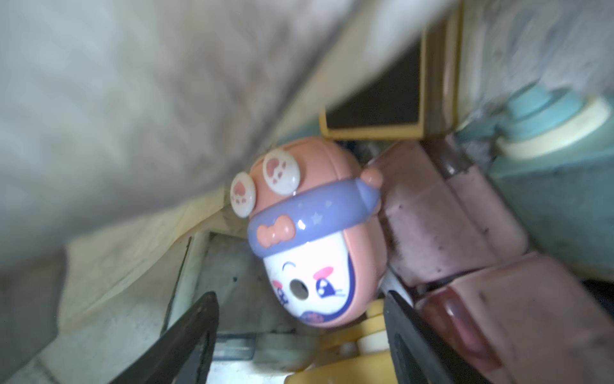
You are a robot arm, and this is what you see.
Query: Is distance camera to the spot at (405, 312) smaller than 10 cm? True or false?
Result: true
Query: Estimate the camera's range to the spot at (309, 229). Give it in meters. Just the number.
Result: 0.093
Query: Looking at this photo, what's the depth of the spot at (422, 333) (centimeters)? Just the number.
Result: 6.7
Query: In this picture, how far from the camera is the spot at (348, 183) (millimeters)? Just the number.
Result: 97
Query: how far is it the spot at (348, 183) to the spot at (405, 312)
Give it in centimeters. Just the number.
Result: 5.1
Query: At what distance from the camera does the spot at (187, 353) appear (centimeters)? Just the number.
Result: 7.1
